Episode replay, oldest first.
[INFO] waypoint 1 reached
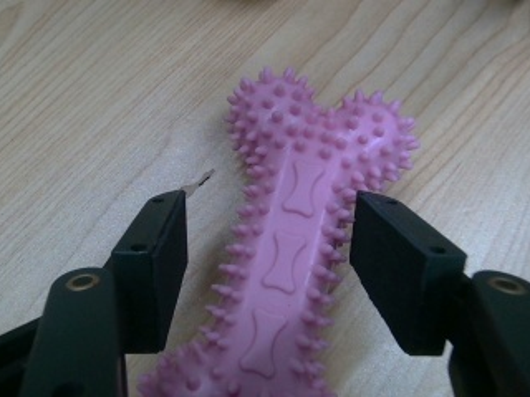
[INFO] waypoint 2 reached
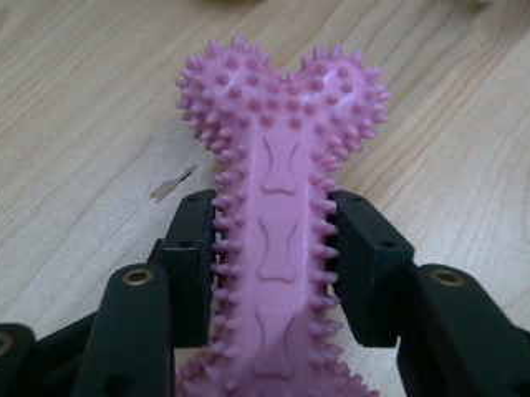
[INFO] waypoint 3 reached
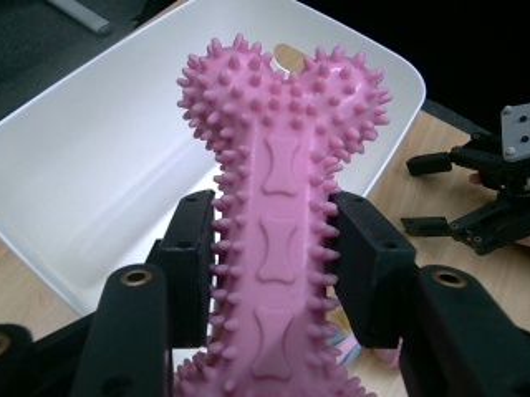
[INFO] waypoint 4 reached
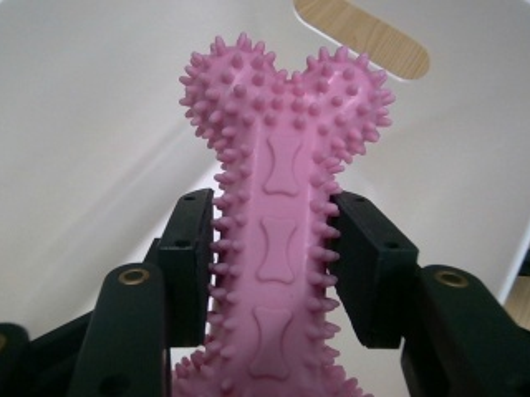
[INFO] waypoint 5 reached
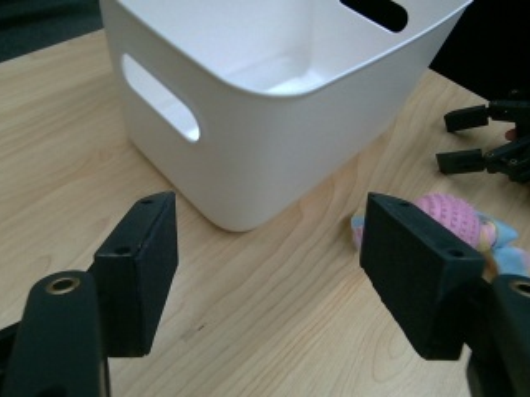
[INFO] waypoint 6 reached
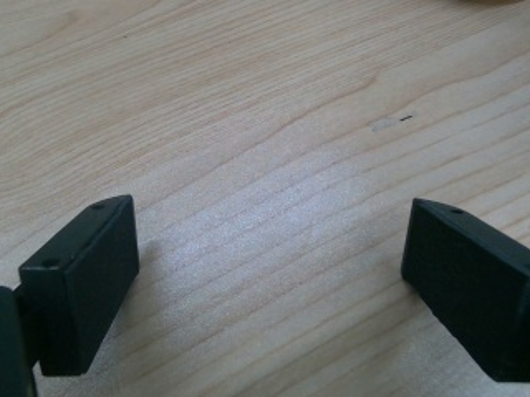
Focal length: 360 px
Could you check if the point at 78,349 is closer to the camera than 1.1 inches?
No

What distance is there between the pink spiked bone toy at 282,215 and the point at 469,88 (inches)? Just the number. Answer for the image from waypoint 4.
5.7

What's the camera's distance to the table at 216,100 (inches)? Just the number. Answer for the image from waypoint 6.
5.3

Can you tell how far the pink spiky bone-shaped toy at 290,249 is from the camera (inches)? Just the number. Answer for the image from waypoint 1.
3.3

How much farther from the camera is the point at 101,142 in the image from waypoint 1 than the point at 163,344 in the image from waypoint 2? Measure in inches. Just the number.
3.1

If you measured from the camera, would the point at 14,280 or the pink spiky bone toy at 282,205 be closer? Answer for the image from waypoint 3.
pink spiky bone toy at 282,205

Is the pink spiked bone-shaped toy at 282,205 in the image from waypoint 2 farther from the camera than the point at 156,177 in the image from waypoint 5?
No

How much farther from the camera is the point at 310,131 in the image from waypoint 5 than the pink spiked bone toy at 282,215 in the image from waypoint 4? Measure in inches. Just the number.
5.2

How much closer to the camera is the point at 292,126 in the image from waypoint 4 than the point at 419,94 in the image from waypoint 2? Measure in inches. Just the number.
2.1

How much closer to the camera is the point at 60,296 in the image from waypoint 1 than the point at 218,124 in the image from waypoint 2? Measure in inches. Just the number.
1.5

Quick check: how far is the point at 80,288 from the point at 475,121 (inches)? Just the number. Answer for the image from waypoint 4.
9.5

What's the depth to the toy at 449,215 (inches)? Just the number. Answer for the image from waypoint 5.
11.0

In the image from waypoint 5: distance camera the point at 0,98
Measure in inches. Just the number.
13.0

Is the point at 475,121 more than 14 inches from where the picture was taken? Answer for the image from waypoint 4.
No

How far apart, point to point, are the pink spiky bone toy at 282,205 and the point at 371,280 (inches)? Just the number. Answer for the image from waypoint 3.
1.0

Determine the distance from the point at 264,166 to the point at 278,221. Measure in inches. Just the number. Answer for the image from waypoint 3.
0.6

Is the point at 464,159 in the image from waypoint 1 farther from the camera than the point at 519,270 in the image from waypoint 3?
No

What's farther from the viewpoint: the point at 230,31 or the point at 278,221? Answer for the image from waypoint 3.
point at 230,31

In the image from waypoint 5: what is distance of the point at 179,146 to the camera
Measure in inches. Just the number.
9.7

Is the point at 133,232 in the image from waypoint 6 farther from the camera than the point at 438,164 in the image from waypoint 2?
No

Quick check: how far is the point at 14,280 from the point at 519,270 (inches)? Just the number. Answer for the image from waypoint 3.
18.3

